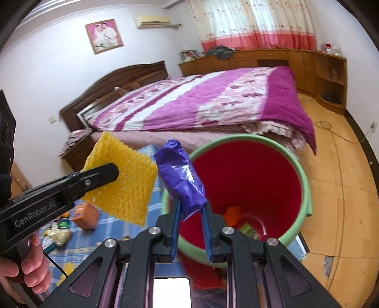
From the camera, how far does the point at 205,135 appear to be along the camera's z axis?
2.015ft

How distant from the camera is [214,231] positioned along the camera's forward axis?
7.7 centimetres

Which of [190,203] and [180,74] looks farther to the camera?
[180,74]

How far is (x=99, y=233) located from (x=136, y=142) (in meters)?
0.702

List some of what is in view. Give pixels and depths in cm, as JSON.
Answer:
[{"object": "crumpled purple plastic wrapper", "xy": [182, 177], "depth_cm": 12.4}]

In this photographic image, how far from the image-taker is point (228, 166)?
32.7cm

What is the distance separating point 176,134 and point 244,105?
13.50 inches

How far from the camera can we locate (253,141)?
10.94 inches

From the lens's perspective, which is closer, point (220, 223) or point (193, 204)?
point (220, 223)

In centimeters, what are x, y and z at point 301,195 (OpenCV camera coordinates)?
(16.7, 5.8, 16.7)

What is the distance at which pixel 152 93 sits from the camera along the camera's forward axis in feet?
6.018

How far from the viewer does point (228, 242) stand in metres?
0.068

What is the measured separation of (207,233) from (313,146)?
1.706 feet

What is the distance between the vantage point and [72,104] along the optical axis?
138.5cm

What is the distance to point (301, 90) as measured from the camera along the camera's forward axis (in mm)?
1740

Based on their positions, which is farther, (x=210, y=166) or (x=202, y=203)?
(x=210, y=166)

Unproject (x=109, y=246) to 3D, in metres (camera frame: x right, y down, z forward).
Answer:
(-0.043, 0.048, 0.058)

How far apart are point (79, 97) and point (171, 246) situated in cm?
216.6
